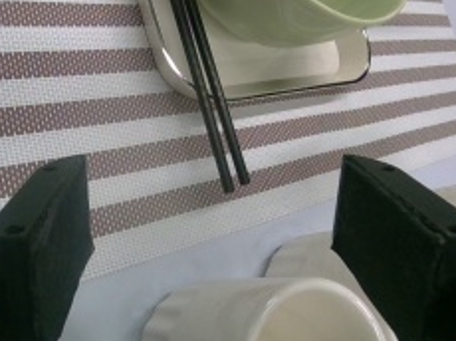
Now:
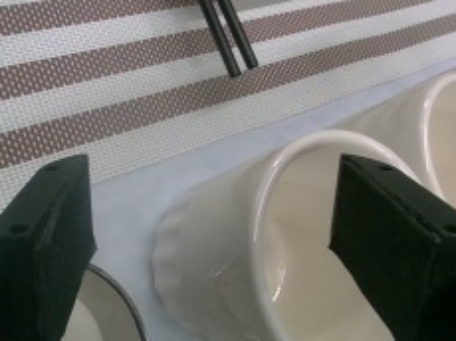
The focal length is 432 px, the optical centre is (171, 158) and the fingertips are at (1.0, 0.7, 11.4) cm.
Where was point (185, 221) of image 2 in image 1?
[174, 332]
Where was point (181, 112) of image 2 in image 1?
[176, 212]
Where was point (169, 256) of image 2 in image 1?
out of view
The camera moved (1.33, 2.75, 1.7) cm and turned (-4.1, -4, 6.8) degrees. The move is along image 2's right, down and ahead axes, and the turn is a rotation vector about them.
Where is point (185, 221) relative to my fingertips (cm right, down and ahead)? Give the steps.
In image 1: (174, 332)
Lens distortion: small
With the camera's turn undone = (174, 332) rotated by (4.1, 4, -6.8) degrees = (222, 294)
Parallax in y = 294 - 221 = 73 px
Pixels from centre = 294 - 158 = 136 px
Depth = (focal length * move down - pixels from centre * move ahead) / parallax = (432 * 2.75 - 136 * 1.7) / 73 = (1188 - 231.2) / 73 = 956.8 / 73 = 13.1 cm
Right of the camera = (x - centre x) * depth / focal length = (185 - 171) * 13.1 / 432 = 0.4 cm
Down from the camera = (y - centre y) * depth / focal length = (221 - 158) * 13.1 / 432 = 1.9 cm
From the fingertips = (right, down, depth) - fingertips = (0.4, 1.9, 13.1) - (1.0, 0.7, 11.4) = (-0.6, 1.2, 1.7) cm
Would closing now pinch that exact spot? maybe
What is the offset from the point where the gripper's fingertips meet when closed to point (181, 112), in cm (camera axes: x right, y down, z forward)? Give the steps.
In image 1: (176, 212)
Lens distortion: small
With the camera's turn undone = (176, 212) rotated by (4.1, 4, -6.8) degrees = (211, 178)
Parallax in y = 178 - 112 = 66 px
Pixels from centre = 178 - 158 = 20 px
Depth = (focal length * move down - pixels from centre * move ahead) / parallax = (432 * 2.75 - 20 * 1.7) / 66 = (1188 - 34) / 66 = 1154 / 66 = 17.5 cm
Right of the camera = (x - centre x) * depth / focal length = (181 - 171) * 17.5 / 432 = 0.4 cm
Down from the camera = (y - centre y) * depth / focal length = (112 - 158) * 17.5 / 432 = -1.9 cm
From the fingertips = (right, down, depth) - fingertips = (0.4, -1.9, 17.5) - (1.0, 0.7, 11.4) = (-0.6, -2.6, 6.1) cm
Would closing now pinch that exact spot? no
